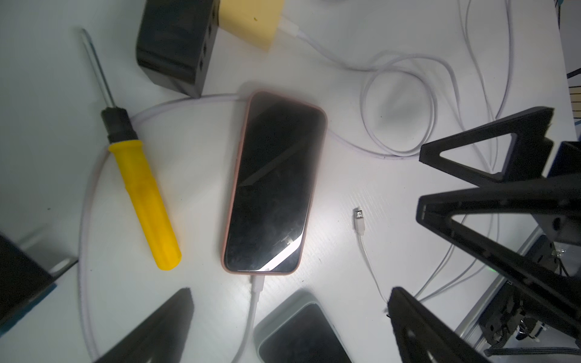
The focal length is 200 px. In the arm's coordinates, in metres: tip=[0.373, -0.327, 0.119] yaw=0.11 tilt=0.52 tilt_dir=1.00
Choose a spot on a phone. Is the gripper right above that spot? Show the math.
Phone: pixel (285, 124)
Where the gripper would land: (255, 234)
Offset right in the picture: about 0.026 m
Offset up in the picture: about 0.090 m
Picture right, in the arm's axes = (cos(yaw), sin(yaw)) = (cos(0.11), sin(0.11)) = (0.994, 0.110)
Picture up, in the arm's axes = (-sin(yaw), cos(yaw)) = (-0.110, 0.994)
Move = offset right * picture right + offset up * picture up = 0.026 * (0.994, 0.110) + 0.090 * (-0.110, 0.994) = (0.016, 0.092) m
Target = tip + move = (0.373, -0.327) + (0.016, 0.092) = (0.389, -0.235) m
Length of the move = sqrt(0.016^2 + 0.092^2) = 0.093 m
Lined up (within 0.02 m)? 0.093 >= 0.02, so no
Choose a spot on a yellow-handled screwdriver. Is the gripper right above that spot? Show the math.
Yellow-handled screwdriver: pixel (126, 145)
Where the gripper would land: (255, 234)
Offset right in the picture: about -0.087 m
Offset up in the picture: about 0.070 m
Picture right, in the arm's axes = (cos(yaw), sin(yaw)) = (cos(0.11), sin(0.11)) = (0.994, 0.110)
Picture up, in the arm's axes = (-sin(yaw), cos(yaw)) = (-0.110, 0.994)
Move = offset right * picture right + offset up * picture up = -0.087 * (0.994, 0.110) + 0.070 * (-0.110, 0.994) = (-0.094, 0.060) m
Target = tip + move = (0.373, -0.327) + (-0.094, 0.060) = (0.279, -0.267) m
Length of the move = sqrt((-0.094)^2 + 0.060^2) = 0.112 m
Lined up (within 0.02 m)? 0.112 >= 0.02, so no
